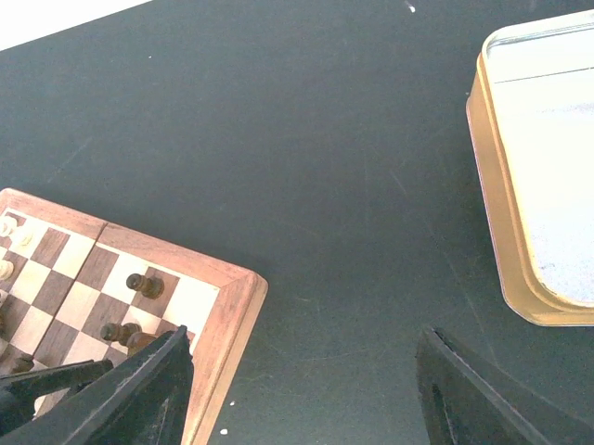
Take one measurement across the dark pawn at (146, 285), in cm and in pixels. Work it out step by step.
Physical size ≈ 2.6 cm
Opposite edges: (127, 279), (162, 290)
Size in pixels = √((162 - 127)² + (290 - 279)²) = 37 px
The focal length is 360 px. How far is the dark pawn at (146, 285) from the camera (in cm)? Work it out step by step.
Depth = focal length · physical size / size in pixels = 360 · 2.6 / 37 = 25.3 cm
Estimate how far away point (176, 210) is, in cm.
31.4
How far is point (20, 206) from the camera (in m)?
0.332
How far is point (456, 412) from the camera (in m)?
0.073
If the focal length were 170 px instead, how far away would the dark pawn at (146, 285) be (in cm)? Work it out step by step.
Depth = focal length · physical size / size in pixels = 170 · 2.6 / 37 = 11.9 cm
